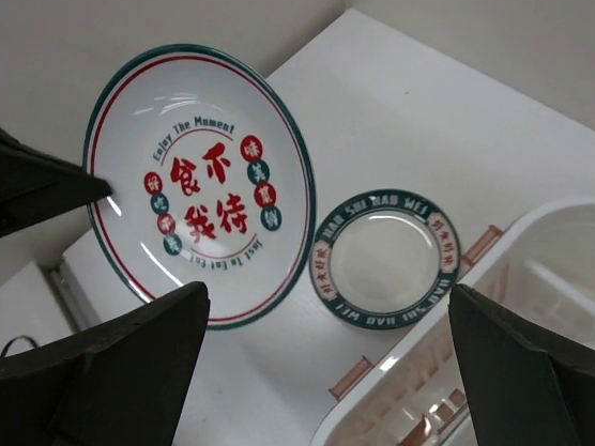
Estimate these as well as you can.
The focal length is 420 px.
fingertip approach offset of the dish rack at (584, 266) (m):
0.166
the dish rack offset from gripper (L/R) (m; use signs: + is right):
0.246
